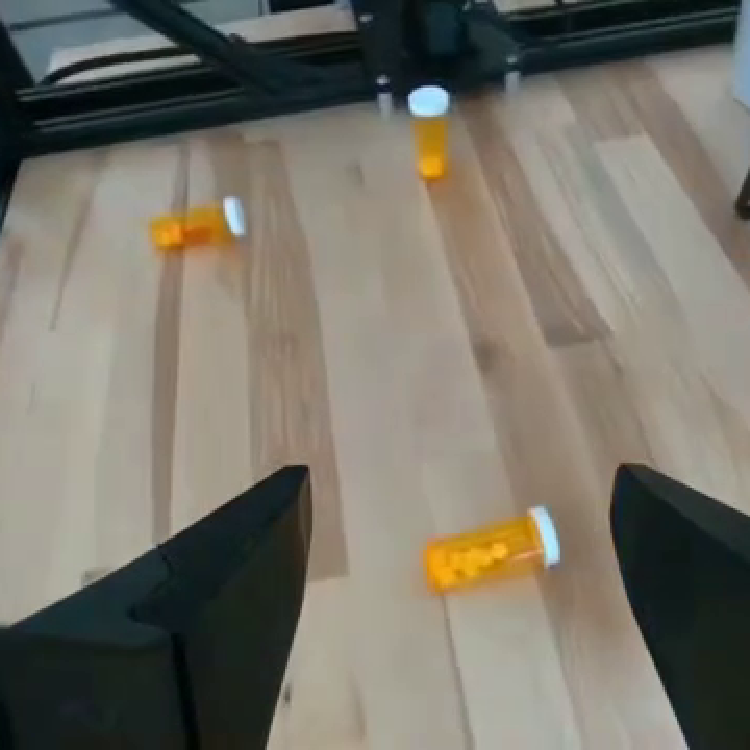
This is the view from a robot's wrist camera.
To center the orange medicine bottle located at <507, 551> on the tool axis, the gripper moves 1.5 inches right and 5.2 inches down.
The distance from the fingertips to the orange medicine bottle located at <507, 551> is 8.7 inches.
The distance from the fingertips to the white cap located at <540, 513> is 8.7 inches.
